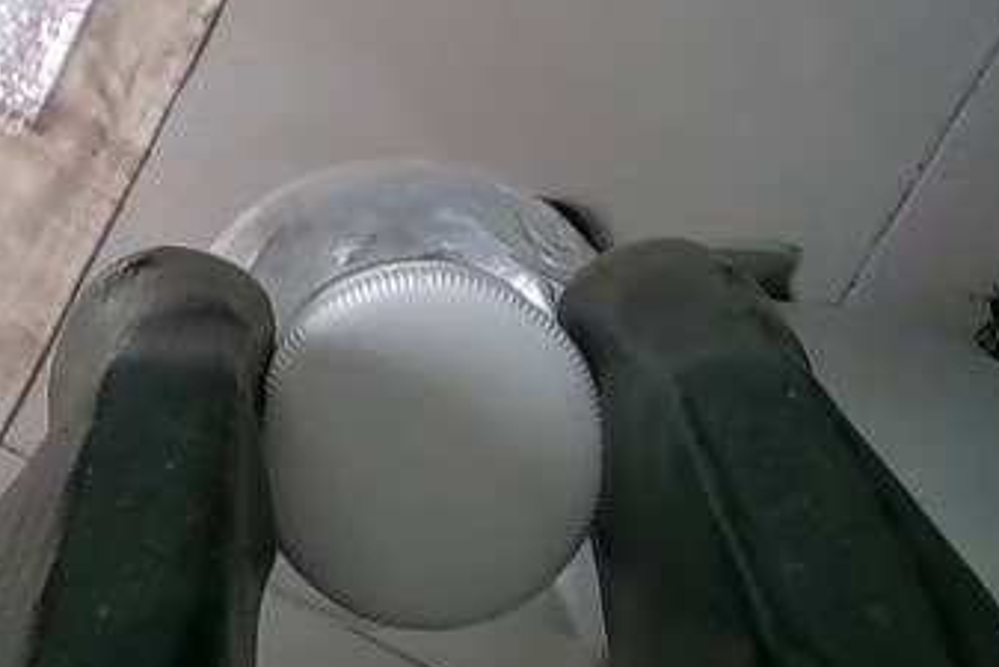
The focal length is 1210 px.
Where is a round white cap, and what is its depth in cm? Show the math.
Position in the image: (431, 410)
Edges: (432, 262), (432, 626)
Span in the image = 626 - 262 = 364 px
Physical span ~ 2.8 cm
Depth = focal length * physical span / span in the image = 1210 * 2.8 / 364 = 9.3 cm
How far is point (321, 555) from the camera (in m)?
0.091
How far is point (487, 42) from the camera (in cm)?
60.1
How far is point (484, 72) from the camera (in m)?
0.604
